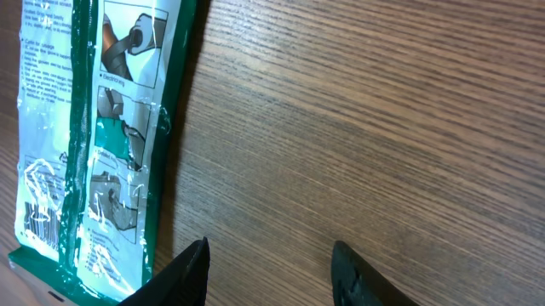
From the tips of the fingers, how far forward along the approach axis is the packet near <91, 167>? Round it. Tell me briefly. 0.09 metres in the pointing direction.
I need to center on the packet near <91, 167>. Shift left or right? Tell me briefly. left
